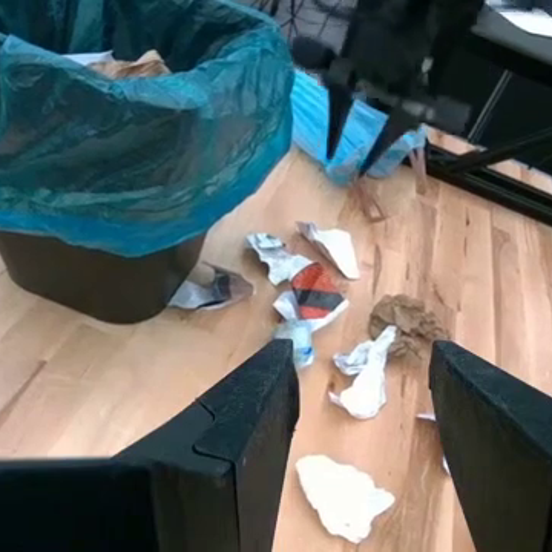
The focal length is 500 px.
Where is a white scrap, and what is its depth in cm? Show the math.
Pixel: (342, 492)
Edges: (297, 461), (372, 522)
Size in pixels = sqrt((372 - 297)^2 + (522 - 461)^2) = 97 px
Physical size ≈ 7.2 cm
Distance from the camera = focal length * physical size / size in pixels = 500 * 7.2 / 97 = 37.1 cm
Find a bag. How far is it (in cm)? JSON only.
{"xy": [97, 161], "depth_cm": 28.1}
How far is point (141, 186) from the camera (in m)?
0.29
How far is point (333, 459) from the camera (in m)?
0.41
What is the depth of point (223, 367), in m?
0.44
